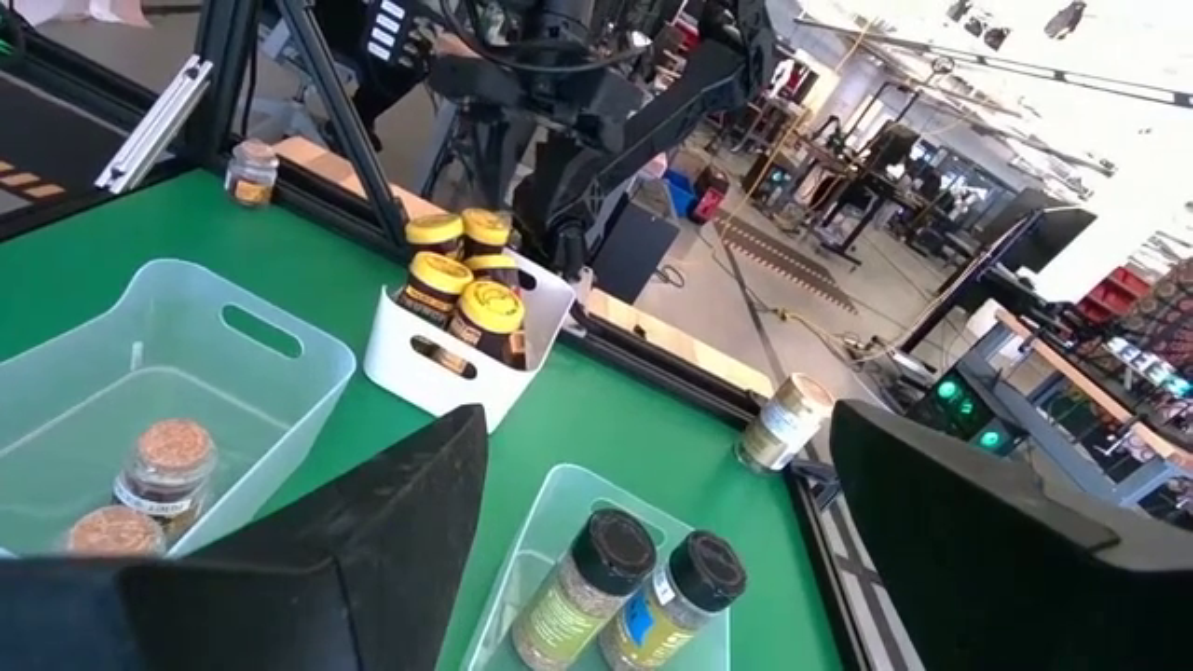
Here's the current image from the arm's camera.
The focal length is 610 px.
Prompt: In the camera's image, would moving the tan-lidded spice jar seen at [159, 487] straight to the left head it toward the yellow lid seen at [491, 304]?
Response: No

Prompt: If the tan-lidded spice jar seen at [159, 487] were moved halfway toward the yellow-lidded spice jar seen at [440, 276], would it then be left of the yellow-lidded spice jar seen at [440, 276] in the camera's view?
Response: Yes

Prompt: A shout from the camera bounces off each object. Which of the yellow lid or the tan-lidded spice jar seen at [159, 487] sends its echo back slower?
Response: The yellow lid

